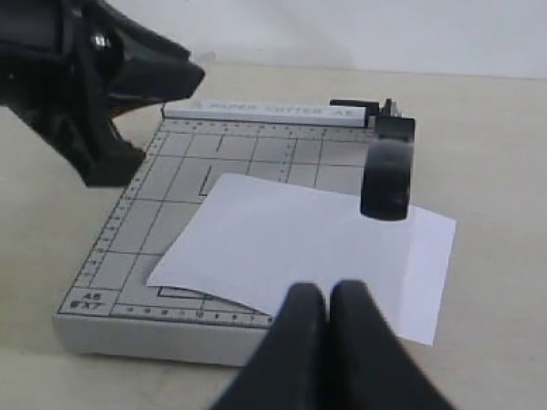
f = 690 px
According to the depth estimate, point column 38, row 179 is 0.579 meters from the camera.
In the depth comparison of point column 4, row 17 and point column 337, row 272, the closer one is point column 4, row 17.
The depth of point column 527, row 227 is 0.501 meters.
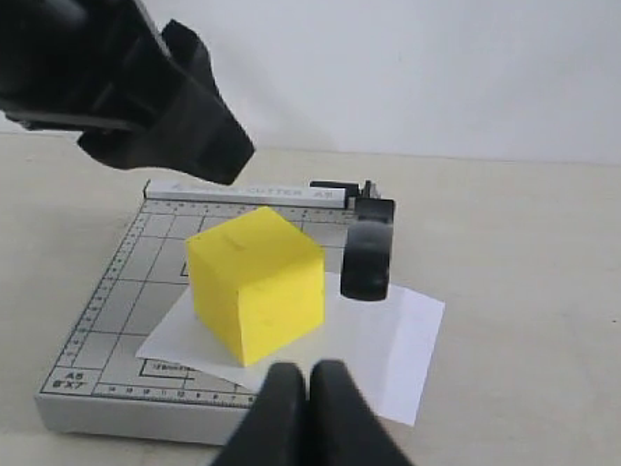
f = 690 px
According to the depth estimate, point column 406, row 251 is 0.568 meters from the camera.
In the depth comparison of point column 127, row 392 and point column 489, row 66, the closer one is point column 127, row 392.
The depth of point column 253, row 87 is 0.672 meters.
